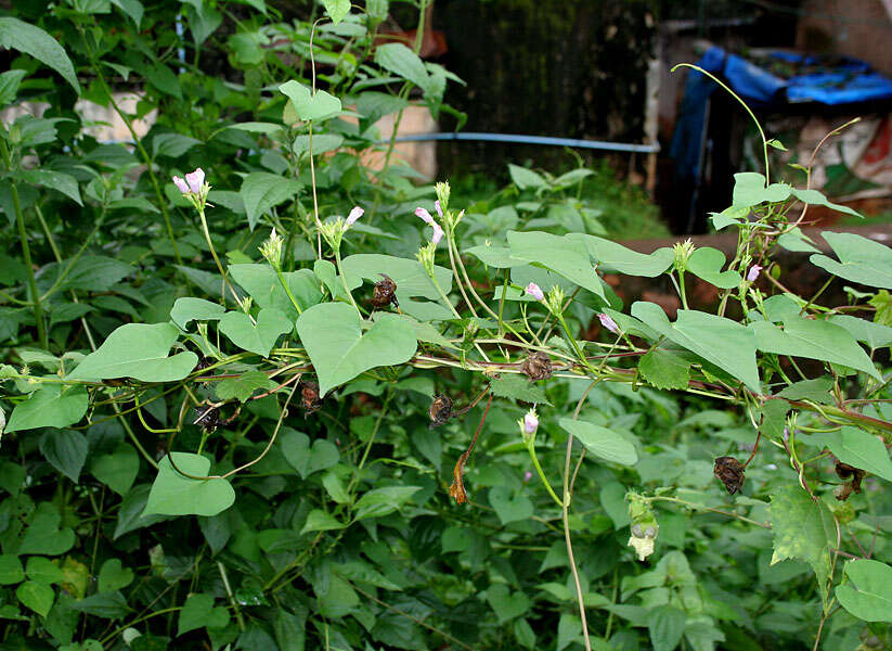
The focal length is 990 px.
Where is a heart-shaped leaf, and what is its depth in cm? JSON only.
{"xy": [138, 356], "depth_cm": 52.4}
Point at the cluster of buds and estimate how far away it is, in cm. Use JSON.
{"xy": [642, 525], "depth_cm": 59.9}
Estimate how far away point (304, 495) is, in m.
0.85
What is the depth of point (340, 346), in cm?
50.4
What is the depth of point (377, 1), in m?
0.79
